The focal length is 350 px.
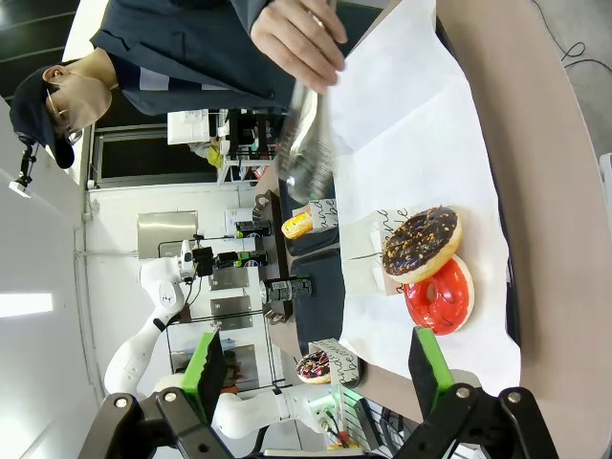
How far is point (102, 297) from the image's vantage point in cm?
354.7

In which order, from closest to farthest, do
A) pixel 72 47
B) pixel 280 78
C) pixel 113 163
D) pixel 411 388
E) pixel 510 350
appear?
pixel 510 350, pixel 411 388, pixel 280 78, pixel 72 47, pixel 113 163

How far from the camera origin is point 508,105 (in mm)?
270

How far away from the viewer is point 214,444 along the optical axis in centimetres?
7.4

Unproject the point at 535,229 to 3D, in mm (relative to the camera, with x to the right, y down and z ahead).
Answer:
(201, -6, 259)

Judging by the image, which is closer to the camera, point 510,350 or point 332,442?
point 510,350

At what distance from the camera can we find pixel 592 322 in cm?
20.3

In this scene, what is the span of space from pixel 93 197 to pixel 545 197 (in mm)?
4426

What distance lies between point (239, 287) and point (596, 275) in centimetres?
395.2

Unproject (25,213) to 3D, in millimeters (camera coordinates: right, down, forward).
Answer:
(-2469, -198, 2319)

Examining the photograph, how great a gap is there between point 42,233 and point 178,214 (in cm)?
169.8

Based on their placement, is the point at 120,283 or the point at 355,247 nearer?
the point at 355,247

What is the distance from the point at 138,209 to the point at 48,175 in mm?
1272

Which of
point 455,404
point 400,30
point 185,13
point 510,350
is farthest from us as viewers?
point 185,13

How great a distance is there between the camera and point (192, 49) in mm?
585

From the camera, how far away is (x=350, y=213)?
518mm

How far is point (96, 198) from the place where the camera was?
11.999 feet

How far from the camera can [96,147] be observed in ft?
12.20

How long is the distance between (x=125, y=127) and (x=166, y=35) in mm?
4013

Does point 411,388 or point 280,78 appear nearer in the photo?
point 411,388

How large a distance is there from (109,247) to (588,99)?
172.45 inches

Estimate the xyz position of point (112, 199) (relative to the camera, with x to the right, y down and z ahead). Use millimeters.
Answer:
(-2356, -448, 3733)

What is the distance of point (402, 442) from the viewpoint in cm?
71.4
